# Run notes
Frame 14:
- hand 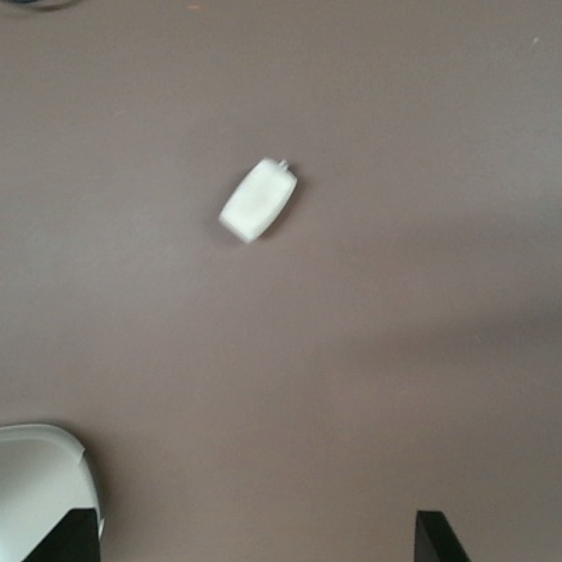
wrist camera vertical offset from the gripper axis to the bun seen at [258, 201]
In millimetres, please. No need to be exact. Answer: 148 up
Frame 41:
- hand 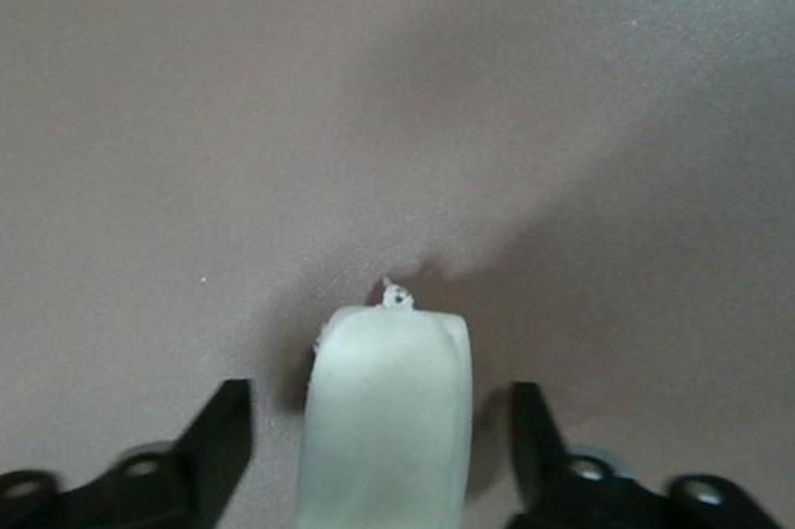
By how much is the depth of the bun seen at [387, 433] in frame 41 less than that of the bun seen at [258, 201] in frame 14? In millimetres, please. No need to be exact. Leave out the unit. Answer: 306
